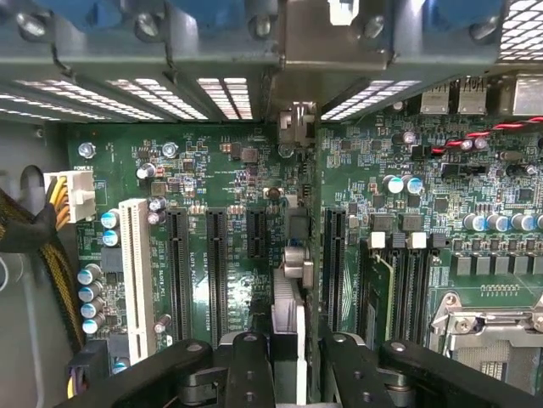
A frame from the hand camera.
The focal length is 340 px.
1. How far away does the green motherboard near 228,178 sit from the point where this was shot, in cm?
17.2
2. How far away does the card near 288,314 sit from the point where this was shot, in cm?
12.2
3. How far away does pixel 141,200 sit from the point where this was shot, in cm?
16.7
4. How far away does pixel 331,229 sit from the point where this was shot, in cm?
17.0
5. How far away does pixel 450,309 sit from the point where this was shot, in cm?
18.5
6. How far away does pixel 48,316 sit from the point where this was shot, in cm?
16.3
